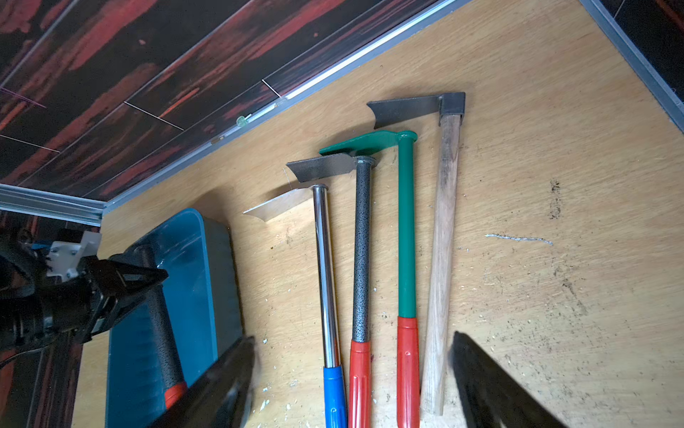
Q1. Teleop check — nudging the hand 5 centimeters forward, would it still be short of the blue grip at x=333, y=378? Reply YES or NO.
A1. YES

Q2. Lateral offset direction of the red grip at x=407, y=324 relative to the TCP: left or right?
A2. Right

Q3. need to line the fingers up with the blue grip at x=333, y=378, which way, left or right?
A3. Left

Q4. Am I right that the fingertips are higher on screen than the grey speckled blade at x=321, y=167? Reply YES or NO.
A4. NO

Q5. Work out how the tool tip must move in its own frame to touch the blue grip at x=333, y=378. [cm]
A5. 1.7 centimeters to the left, 22.5 centimeters down, 12.2 centimeters forward

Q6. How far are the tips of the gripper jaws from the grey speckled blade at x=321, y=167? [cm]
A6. Roughly 28.9 centimeters

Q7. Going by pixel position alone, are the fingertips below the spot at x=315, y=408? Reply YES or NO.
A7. NO

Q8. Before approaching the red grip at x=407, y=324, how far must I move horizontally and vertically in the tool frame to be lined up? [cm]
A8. 7.1 centimeters to the right, 15.0 centimeters down

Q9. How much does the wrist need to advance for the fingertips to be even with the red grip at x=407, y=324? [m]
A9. Roughly 0.136 meters

